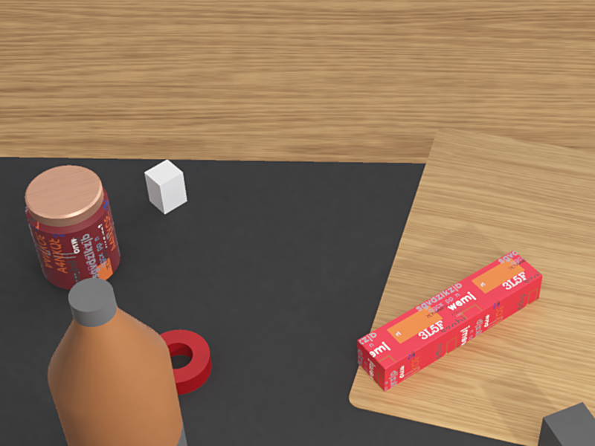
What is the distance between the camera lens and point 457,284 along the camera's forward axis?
3.698 ft

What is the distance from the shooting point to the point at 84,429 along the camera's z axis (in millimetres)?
810

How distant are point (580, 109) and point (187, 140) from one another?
0.892 meters

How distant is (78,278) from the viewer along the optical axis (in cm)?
117.2

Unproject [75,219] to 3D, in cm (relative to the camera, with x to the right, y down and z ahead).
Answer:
(-21.6, -0.3, 112.0)

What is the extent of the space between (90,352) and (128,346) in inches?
1.03

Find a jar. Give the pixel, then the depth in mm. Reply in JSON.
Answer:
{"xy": [71, 226], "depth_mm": 1126}

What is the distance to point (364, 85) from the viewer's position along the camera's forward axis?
270.3 cm

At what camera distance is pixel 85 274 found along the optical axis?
1.170 metres

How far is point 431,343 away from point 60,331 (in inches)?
14.53

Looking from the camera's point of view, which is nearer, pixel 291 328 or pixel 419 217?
pixel 291 328

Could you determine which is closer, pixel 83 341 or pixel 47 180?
pixel 83 341

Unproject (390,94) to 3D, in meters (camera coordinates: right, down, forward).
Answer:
(0.215, -0.300, 2.678)

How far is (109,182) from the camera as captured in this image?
4.278 ft

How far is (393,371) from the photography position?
1.070 meters

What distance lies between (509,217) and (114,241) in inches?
16.54

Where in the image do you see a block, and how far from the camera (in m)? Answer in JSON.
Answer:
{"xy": [166, 186], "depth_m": 1.242}

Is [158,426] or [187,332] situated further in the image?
[187,332]

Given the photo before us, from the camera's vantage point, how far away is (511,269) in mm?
1138
